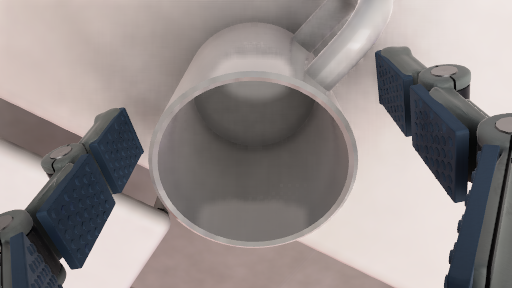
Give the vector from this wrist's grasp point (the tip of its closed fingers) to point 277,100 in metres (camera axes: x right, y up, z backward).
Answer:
(0.013, 0.009, -0.027)

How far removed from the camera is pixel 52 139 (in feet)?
3.486

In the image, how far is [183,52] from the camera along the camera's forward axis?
191 millimetres

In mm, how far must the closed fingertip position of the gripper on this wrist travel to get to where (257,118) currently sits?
32

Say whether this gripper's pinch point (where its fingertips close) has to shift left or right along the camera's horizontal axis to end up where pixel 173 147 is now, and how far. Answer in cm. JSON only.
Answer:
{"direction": "left", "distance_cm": 3.0}

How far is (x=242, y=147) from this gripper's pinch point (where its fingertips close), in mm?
40

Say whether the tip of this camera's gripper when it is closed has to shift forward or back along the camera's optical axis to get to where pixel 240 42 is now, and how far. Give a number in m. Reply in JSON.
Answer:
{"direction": "back", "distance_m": 0.021}

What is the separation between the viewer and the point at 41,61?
7.62 inches

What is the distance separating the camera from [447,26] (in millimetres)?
184

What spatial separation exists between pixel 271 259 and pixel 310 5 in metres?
1.178

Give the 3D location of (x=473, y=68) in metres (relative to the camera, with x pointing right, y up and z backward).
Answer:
(0.106, 0.037, -0.194)

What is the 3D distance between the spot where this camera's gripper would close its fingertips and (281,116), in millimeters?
34

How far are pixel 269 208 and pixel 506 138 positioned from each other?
0.306 feet

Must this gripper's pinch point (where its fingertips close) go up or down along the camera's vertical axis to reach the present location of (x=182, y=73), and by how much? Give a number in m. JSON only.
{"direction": "up", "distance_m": 0.022}

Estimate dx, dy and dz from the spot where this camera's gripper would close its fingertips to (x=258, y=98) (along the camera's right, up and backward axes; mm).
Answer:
(3, 10, -26)

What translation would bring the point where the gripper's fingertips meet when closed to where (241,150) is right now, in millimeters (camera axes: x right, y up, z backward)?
(-5, -16, -34)

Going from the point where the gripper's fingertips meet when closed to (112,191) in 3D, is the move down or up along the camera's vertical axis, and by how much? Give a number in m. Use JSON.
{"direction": "down", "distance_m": 0.032}

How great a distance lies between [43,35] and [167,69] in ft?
0.192

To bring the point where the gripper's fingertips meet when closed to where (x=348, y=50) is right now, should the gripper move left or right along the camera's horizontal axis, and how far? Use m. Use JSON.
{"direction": "right", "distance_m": 0.030}

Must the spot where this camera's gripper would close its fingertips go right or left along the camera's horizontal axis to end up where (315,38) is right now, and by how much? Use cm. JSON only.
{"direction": "right", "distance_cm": 2.7}
